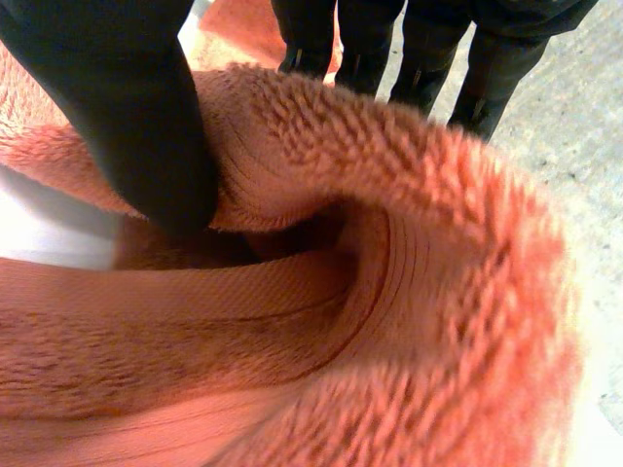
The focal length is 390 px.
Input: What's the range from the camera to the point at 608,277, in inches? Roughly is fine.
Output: 20 inches
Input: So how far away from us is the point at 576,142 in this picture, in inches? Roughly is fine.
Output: 21 inches
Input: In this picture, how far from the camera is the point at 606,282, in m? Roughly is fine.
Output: 0.51 metres
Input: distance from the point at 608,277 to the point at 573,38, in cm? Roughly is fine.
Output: 33 centimetres
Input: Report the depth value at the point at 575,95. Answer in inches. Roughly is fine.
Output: 21 inches
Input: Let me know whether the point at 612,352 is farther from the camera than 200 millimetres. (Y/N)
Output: Y
